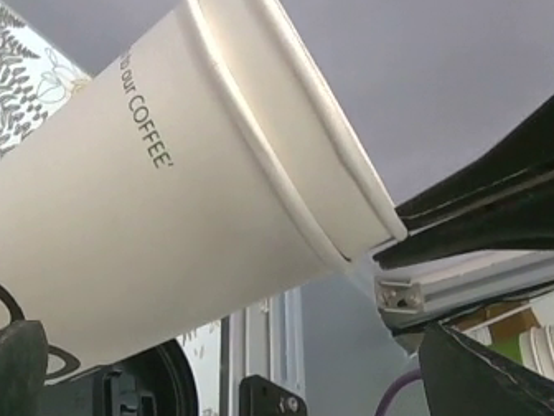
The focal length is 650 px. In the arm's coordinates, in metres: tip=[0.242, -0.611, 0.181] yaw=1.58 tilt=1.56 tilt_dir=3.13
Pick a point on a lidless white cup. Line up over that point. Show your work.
Lidless white cup: at (206, 180)
Where the gripper would land: (233, 338)
Error right in the image ≈ -0.023 m
Error up in the image ≈ 0.026 m
Image right, in the arm's axes = (cos(yaw), sin(yaw)) = (cos(1.58), sin(1.58)) = (-0.009, 1.000)
Image up, in the arm's axes = (-sin(yaw), cos(yaw)) = (-1.000, -0.009)
Move = error right × image right + error up × image up = -0.023 × (-0.009, 1.000) + 0.026 × (-1.000, -0.009) = (-0.026, -0.023) m
Goal = tip + move = (0.242, -0.611) + (-0.026, -0.023) = (0.216, -0.634) m
Distance to move = √((-0.026)² + (-0.023)²) = 0.035 m
Lined up before moving (within 0.02 m)? 0.035 ≥ 0.02, so no
